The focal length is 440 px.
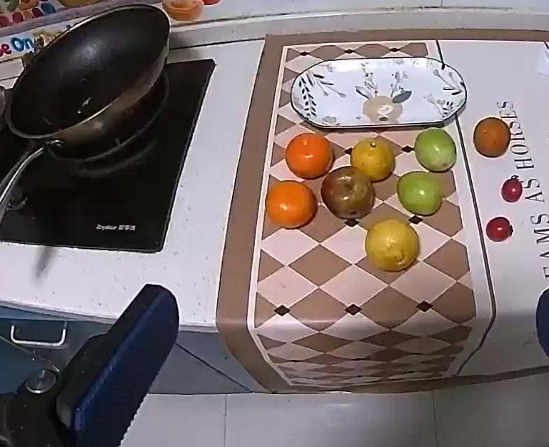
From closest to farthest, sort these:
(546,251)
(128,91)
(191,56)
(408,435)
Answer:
1. (546,251)
2. (128,91)
3. (191,56)
4. (408,435)

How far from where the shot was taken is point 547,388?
40.26 inches

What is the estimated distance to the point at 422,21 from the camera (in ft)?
2.367

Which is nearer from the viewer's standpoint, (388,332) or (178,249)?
(388,332)

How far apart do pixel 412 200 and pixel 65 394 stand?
0.500 meters

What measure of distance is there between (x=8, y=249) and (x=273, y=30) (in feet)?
2.069

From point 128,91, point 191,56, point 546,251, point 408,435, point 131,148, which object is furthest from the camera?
point 408,435

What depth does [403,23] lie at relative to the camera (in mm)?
733

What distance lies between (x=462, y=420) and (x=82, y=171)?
3.589 feet

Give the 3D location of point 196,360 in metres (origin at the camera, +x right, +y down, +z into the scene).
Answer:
(-0.137, 0.233, 0.715)

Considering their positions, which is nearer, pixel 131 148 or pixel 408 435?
pixel 131 148

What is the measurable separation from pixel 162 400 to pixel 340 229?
0.971 metres

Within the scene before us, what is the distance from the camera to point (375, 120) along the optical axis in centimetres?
62.7

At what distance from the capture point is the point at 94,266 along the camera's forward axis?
1.953 feet

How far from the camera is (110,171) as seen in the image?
674 mm

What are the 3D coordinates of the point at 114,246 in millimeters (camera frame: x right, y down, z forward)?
(-231, 38, 601)

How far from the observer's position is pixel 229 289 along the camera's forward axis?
0.540 m

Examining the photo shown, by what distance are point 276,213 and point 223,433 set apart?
88.2 cm

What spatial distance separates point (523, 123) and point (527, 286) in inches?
10.89

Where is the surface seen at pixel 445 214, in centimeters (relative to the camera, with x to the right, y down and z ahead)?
(22.0, -0.8, 53.4)

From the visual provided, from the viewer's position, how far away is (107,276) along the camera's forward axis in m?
0.582

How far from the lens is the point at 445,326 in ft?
1.565

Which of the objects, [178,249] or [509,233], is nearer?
[509,233]
